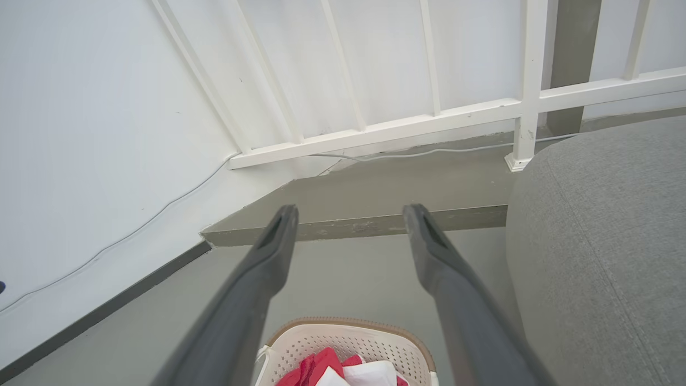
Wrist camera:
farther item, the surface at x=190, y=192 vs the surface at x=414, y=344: The surface at x=190, y=192
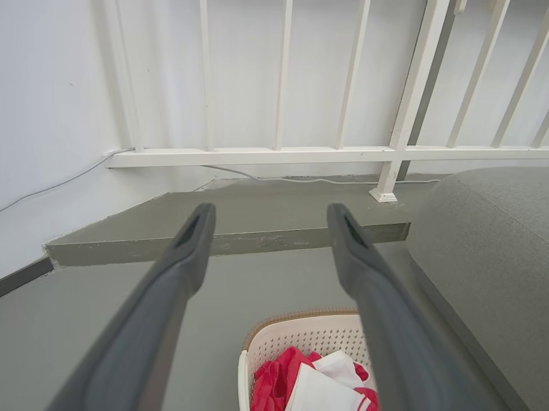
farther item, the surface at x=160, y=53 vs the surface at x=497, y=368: The surface at x=160, y=53
